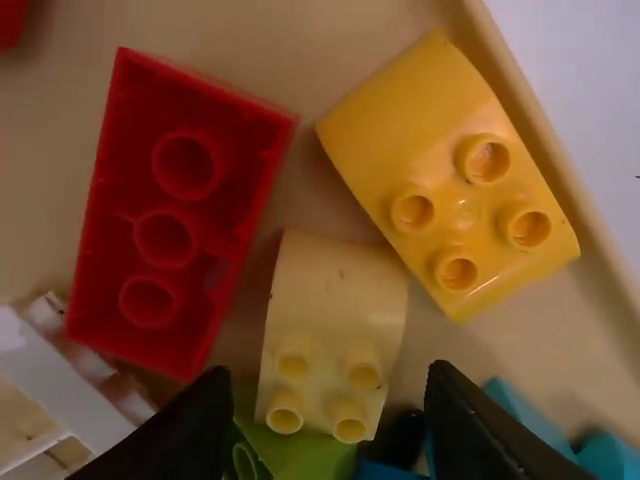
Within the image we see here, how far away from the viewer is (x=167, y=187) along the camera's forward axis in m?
0.08

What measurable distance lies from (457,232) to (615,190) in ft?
0.17

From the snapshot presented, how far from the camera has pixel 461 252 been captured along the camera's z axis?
7.8 cm

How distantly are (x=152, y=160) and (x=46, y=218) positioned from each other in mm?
53

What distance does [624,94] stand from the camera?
0.296ft

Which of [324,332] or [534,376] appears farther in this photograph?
[534,376]

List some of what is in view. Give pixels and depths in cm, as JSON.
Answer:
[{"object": "red block", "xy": [235, 140], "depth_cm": 7.7}, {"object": "green block", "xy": [301, 455], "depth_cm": 10.0}, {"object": "deeper yellow block", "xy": [450, 170], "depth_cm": 7.5}, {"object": "pale yellow block", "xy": [335, 285], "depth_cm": 9.1}]

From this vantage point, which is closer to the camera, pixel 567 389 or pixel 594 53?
pixel 594 53

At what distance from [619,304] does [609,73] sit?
2.43 inches

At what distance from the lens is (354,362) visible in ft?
0.30

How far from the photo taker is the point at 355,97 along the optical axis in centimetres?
8.3

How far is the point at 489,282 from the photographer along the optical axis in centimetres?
8.3

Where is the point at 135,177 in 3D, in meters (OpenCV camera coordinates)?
(-0.040, -0.014, 0.080)

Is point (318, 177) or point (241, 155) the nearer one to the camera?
point (241, 155)

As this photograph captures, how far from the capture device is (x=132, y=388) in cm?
9.6

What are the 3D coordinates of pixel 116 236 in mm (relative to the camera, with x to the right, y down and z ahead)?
(-46, -2, 85)

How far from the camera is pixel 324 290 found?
9.1 centimetres

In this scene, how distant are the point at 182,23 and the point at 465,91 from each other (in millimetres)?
63
